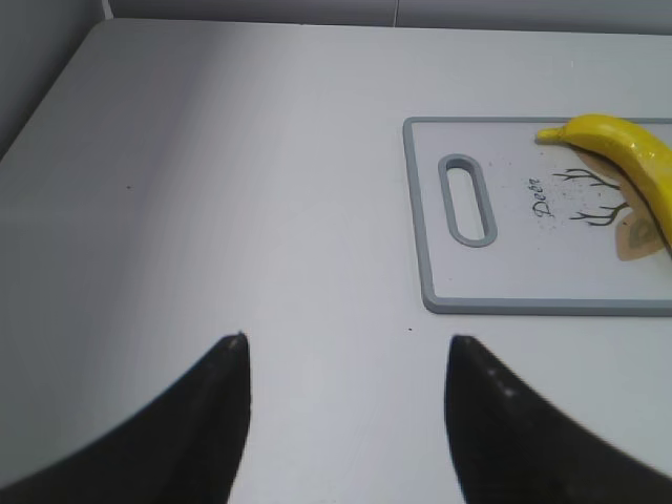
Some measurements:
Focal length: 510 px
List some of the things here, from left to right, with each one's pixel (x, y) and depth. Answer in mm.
- white cutting board: [573, 237], 433 mm
- yellow banana: [645, 159], 453 mm

